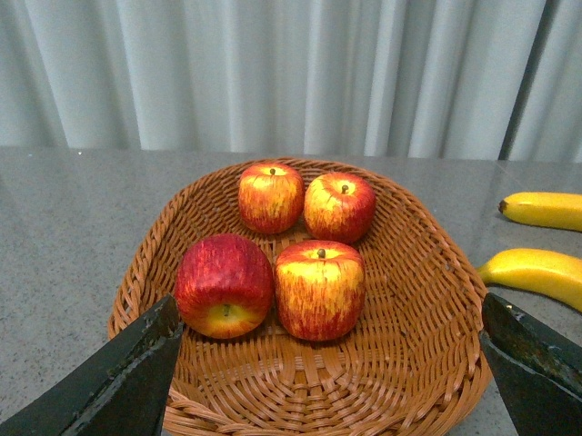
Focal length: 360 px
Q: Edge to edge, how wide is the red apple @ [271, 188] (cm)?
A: 6.5
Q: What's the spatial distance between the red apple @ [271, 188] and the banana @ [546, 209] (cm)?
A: 33.3
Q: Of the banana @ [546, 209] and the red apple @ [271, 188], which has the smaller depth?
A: red apple
